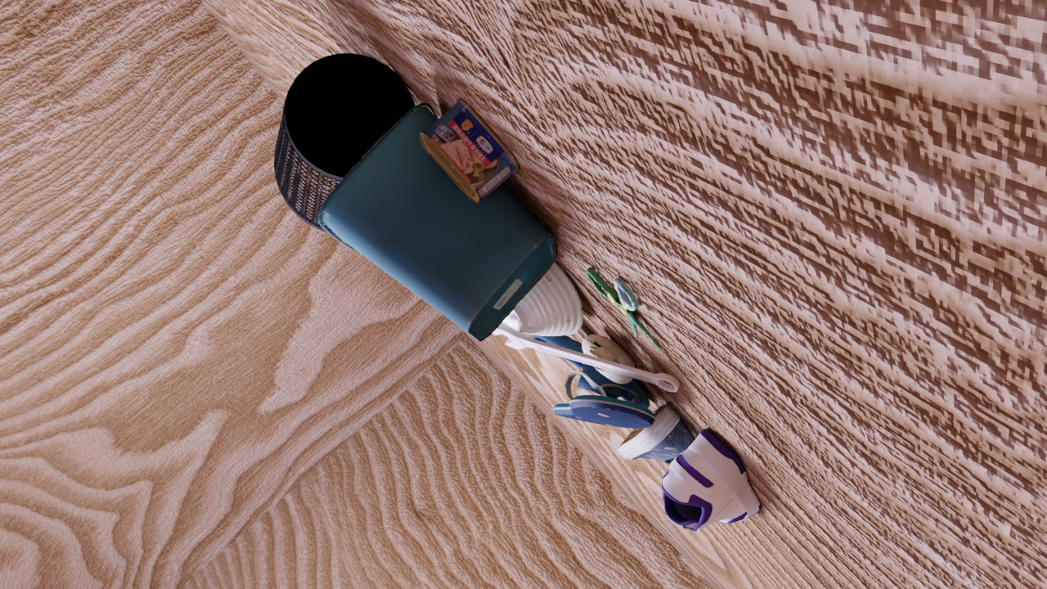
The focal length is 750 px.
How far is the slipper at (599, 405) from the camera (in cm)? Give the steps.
Edge pixels: (556, 404), (651, 424)
Actual size across the view: about 13.6 cm
Size in the image = sqrt((651 - 556)^2 + (424 - 404)^2) = 97 px
Depth = focal length * actual size / size in the image = 750 * 13.6 / 97 = 105.2 cm
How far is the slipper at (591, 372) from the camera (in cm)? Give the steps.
Edge pixels: (536, 336), (646, 407)
Actual size across the view: about 20.0 cm
Size in the image = sqrt((646 - 536)^2 + (407 - 336)^2) = 131 px
Depth = focal length * actual size / size in the image = 750 * 20.0 / 131 = 114.5 cm
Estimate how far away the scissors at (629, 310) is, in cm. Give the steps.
Edge pixels: (590, 266), (661, 350)
Actual size across the view: about 12.3 cm
Size in the image = sqrt((661 - 590)^2 + (350 - 266)^2) = 110 px
Depth = focal length * actual size / size in the image = 750 * 12.3 / 110 = 83.9 cm
